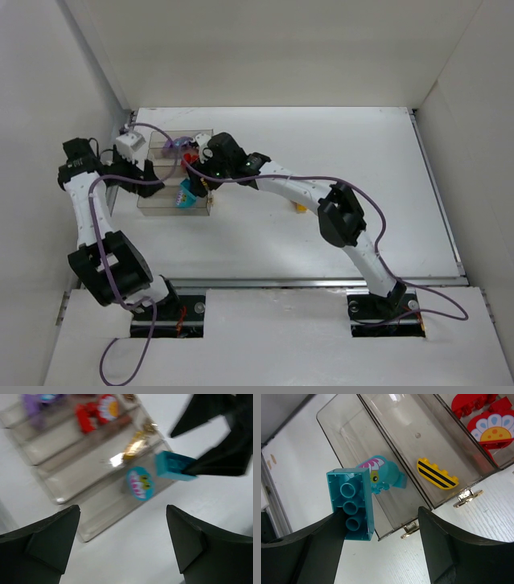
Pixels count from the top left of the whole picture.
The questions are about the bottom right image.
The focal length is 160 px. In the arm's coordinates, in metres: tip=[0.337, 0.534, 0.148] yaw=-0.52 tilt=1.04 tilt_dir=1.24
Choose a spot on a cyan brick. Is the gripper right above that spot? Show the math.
Cyan brick: pixel (352, 505)
Spot straight below the gripper: (406, 510)
Gap right in the image ≈ -0.020 m
Gap up in the image ≈ 0.005 m
Image right, in the arm's axes = (cos(yaw), sin(yaw)) = (cos(-0.52), sin(-0.52)) = (0.868, -0.497)
Image up, in the arm's axes = (-sin(yaw), cos(yaw)) = (0.497, 0.868)
Move = gap right · image right + gap up · image up = -0.020 · (0.868, -0.497) + 0.005 · (0.497, 0.868) = (-0.015, 0.014) m
Target = tip + move = (0.337, 0.534) + (-0.015, 0.014) = (0.322, 0.548) m
Length of the move = √((-0.015)² + 0.014²) = 0.021 m
Lined up (within 0.02 m)? 0.021 ≥ 0.02, so no
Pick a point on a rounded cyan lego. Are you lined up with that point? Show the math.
Rounded cyan lego: pixel (381, 475)
Spot straight below the gripper: (406, 510)
Gap right in the image ≈ -0.016 m
Gap up in the image ≈ 0.045 m
Image right, in the arm's axes = (cos(yaw), sin(yaw)) = (cos(-0.52), sin(-0.52)) = (0.868, -0.497)
Image up, in the arm's axes = (-sin(yaw), cos(yaw)) = (0.497, 0.868)
Move = gap right · image right + gap up · image up = -0.016 · (0.868, -0.497) + 0.045 · (0.497, 0.868) = (0.008, 0.047) m
Target = tip + move = (0.337, 0.534) + (0.008, 0.047) = (0.345, 0.581) m
Length of the move = √(0.008² + 0.047²) = 0.048 m
Lined up (within 0.02 m)? 0.048 ≥ 0.02, so no
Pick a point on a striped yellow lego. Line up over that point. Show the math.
Striped yellow lego: pixel (437, 475)
Spot straight below the gripper: (406, 510)
Gap right in the image ≈ 0.051 m
Gap up in the image ≈ 0.045 m
Image right, in the arm's axes = (cos(yaw), sin(yaw)) = (cos(-0.52), sin(-0.52)) = (0.868, -0.497)
Image up, in the arm's axes = (-sin(yaw), cos(yaw)) = (0.497, 0.868)
Move = gap right · image right + gap up · image up = 0.051 · (0.868, -0.497) + 0.045 · (0.497, 0.868) = (0.067, 0.014) m
Target = tip + move = (0.337, 0.534) + (0.067, 0.014) = (0.404, 0.548) m
Length of the move = √(0.067² + 0.014²) = 0.068 m
Lined up to begin with (within 0.02 m)? 0.068 ≥ 0.02, so no
